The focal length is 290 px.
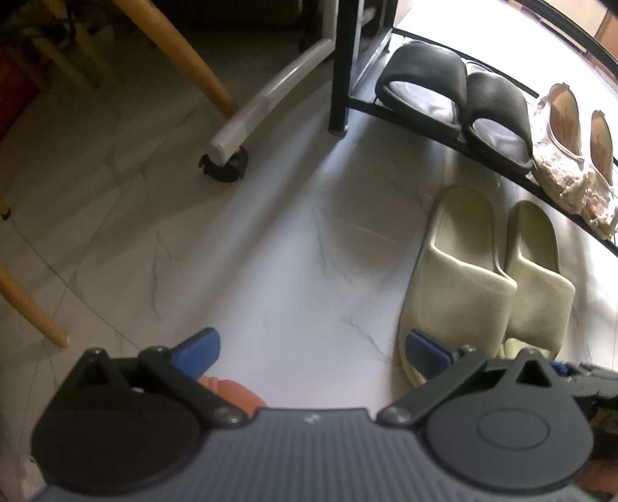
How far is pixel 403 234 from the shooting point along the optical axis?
0.934 feet

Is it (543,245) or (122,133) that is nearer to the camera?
(543,245)

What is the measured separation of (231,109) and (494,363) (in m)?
0.353

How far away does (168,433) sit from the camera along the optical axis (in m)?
0.049

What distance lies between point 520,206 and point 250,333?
14.00 inches

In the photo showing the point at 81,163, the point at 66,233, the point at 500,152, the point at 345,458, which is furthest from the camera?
the point at 81,163

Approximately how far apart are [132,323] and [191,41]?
1.947ft

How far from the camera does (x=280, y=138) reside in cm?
33.0

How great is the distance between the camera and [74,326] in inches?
9.53

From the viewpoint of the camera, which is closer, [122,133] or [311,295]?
[311,295]

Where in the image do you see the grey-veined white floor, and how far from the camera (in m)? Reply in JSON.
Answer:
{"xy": [239, 247], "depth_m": 0.277}

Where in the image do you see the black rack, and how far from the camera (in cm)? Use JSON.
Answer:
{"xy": [342, 69], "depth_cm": 24.4}

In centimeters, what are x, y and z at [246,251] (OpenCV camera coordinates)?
(-6.1, -1.2, 27.6)

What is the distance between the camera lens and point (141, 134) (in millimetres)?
343

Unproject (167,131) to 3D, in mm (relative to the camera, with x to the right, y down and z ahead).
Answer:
(-202, -190, 342)

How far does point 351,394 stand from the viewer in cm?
23.0

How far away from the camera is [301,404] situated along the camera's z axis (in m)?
0.227

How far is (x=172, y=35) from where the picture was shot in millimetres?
191

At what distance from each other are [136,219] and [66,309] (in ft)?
0.475
